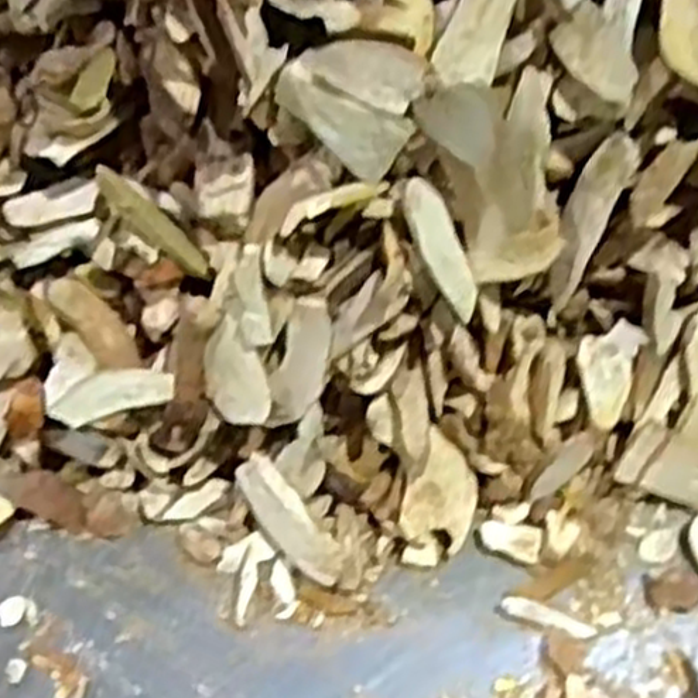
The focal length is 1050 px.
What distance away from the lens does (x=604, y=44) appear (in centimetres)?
43.2

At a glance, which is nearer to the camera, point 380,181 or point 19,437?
point 380,181

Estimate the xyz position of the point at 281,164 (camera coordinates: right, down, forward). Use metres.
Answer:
(-0.030, -0.080, 0.464)

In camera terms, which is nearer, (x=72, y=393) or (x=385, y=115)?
(x=385, y=115)

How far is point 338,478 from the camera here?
1.556 ft

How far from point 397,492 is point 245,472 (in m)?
0.071

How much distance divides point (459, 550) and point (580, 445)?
7.4cm

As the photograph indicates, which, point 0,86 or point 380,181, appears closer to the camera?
point 380,181

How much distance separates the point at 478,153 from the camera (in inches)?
17.05

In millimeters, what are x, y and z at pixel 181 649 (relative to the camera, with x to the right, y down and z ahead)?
(-75, 134, 461)

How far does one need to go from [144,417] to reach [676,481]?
25.3 cm

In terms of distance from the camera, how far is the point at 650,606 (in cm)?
47.9

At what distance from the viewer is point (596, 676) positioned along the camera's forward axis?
1.498ft

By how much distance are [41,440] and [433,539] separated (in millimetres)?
191

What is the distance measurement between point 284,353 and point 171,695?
0.517ft

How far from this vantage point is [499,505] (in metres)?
0.499

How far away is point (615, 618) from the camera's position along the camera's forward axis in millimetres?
474

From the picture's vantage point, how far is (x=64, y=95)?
45.4 centimetres

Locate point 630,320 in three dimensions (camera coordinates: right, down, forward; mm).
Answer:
(133, -13, 499)

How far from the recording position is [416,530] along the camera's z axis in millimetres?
483

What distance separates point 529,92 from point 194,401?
196 millimetres
